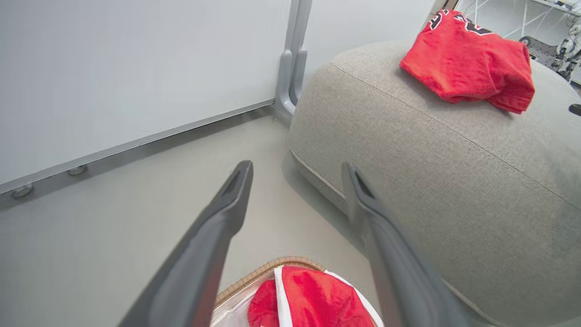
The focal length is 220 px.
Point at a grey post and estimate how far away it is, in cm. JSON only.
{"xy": [292, 59], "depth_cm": 68.1}
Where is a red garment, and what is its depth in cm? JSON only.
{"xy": [468, 68], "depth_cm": 29.5}
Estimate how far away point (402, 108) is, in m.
0.332
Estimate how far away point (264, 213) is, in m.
0.515
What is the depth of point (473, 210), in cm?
29.0
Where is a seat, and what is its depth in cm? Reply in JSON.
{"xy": [408, 149], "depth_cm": 32.6}
